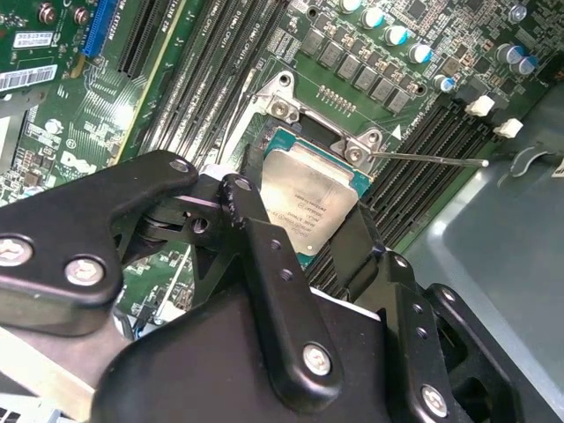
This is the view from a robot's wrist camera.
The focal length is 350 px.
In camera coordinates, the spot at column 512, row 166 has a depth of 7.0 in.
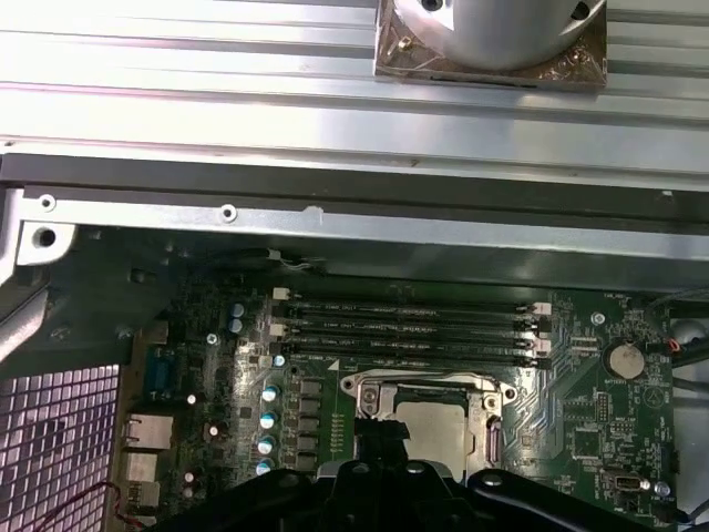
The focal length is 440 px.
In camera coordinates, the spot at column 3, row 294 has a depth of 4.8 in.
